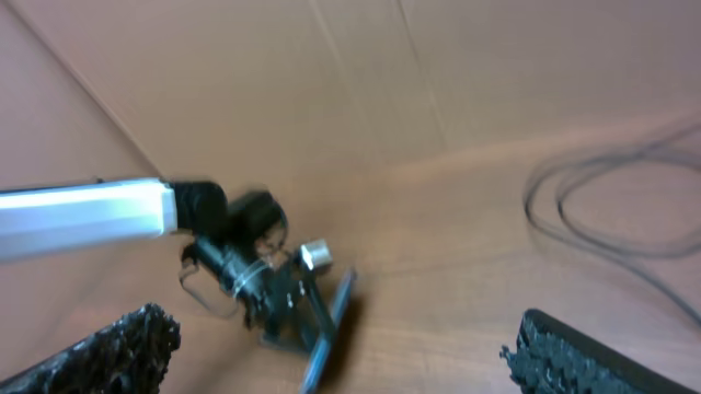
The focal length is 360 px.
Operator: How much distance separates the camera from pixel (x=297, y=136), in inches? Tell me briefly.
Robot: Pixel (x=297, y=136) has a depth from the camera of 30.3 inches.
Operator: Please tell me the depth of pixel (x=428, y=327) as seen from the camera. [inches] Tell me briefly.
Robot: The distance from the camera to pixel (x=428, y=327) is 16.7 inches.
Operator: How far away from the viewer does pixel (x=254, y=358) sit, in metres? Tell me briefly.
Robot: From the lens, pixel (x=254, y=358) is about 0.511 metres away.
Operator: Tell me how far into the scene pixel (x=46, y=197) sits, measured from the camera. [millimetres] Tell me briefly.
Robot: The distance between the lens and pixel (x=46, y=197) is 316 millimetres.
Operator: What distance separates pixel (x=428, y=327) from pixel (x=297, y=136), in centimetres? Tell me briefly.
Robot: The distance of pixel (x=428, y=327) from pixel (x=297, y=136) is about 49.3 centimetres.
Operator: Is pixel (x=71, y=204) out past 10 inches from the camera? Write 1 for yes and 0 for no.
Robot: 1
